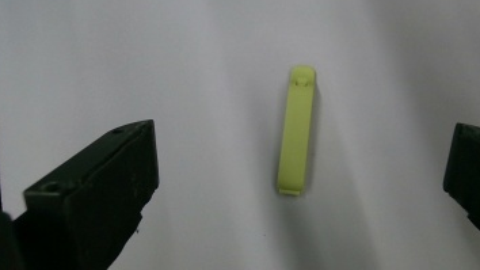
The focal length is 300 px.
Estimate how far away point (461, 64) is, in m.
0.16
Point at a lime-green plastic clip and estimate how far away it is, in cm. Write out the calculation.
Position in the image: (301, 80)
Endpoints: (289, 193), (303, 66)
Span in the image = √((303 - 289)² + (193 - 66)²) = 128 px
True span ≈ 6.8 cm
Depth = focal length × true span / span in the image = 300 × 6.8 / 128 = 15.9 cm
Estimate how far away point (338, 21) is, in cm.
16.9
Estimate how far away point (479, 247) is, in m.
0.14
